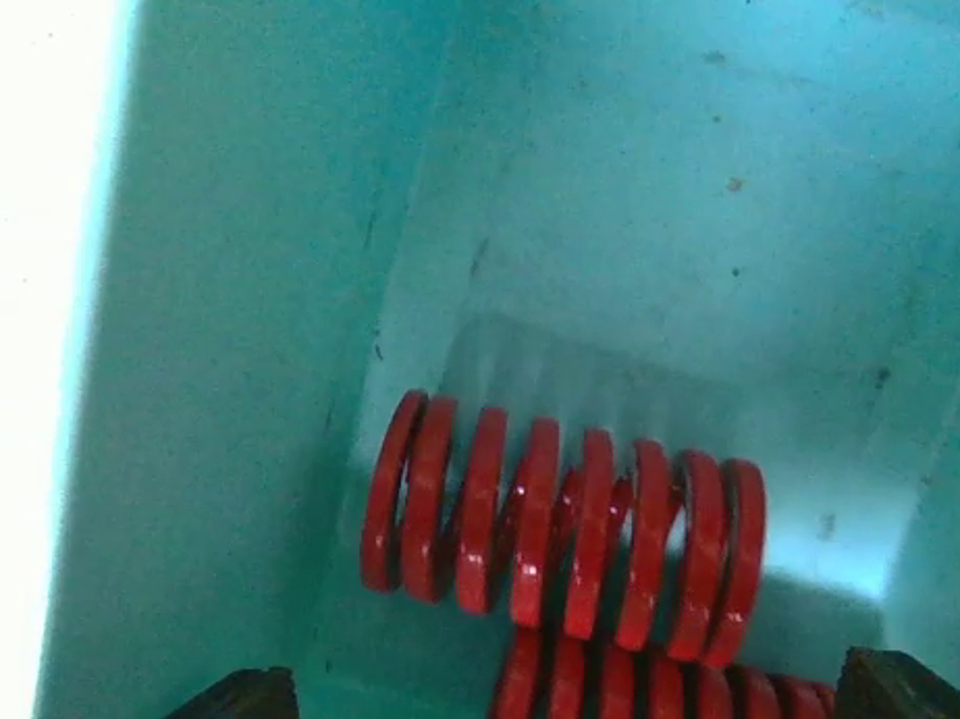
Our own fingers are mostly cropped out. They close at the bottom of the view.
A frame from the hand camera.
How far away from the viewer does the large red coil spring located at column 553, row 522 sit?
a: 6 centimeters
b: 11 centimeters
b: 11 centimeters
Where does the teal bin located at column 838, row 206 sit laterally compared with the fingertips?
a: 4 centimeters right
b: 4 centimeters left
a: 4 centimeters right
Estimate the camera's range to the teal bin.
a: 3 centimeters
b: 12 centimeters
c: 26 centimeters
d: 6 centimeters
b: 12 centimeters
